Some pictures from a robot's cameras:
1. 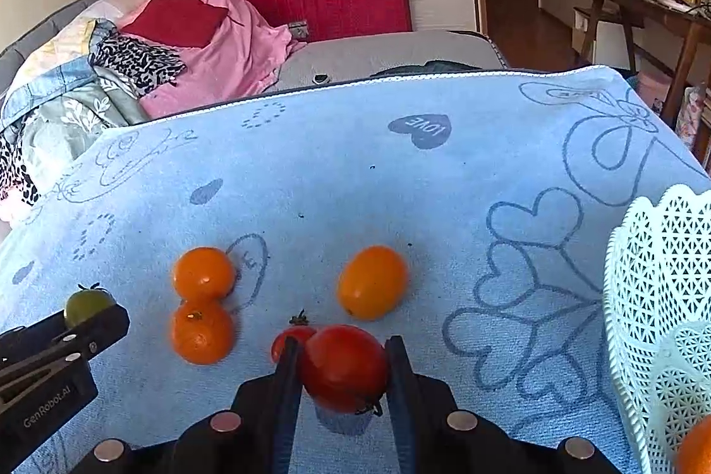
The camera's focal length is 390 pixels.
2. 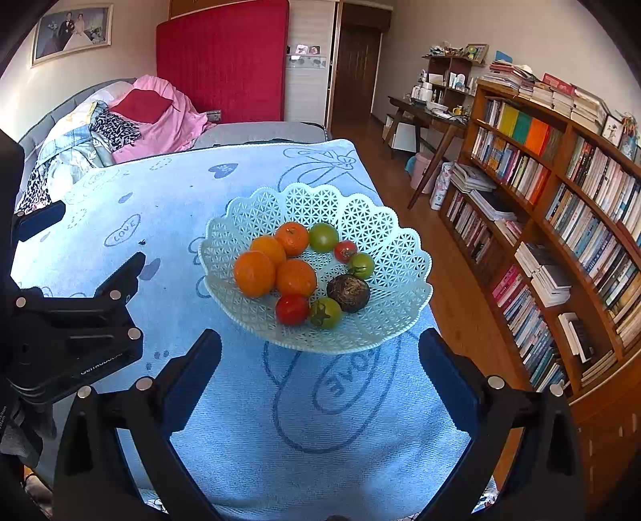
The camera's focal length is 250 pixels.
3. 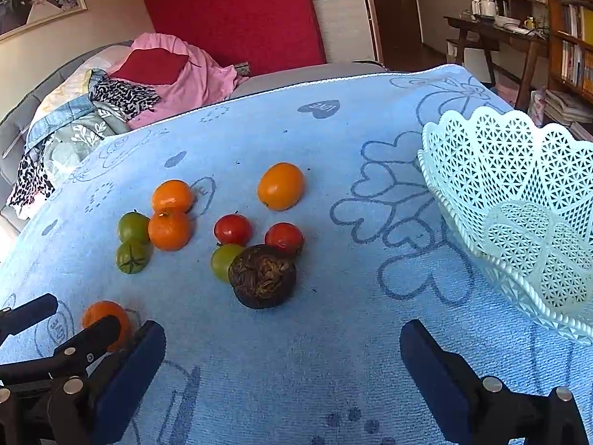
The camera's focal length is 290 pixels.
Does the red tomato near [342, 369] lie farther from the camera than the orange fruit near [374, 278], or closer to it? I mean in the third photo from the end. closer
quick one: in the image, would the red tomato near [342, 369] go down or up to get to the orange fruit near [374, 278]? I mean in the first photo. up
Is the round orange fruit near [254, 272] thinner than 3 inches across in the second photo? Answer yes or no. yes
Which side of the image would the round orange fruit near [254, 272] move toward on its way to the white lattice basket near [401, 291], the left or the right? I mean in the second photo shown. right
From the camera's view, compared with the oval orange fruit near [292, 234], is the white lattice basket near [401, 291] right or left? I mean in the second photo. right
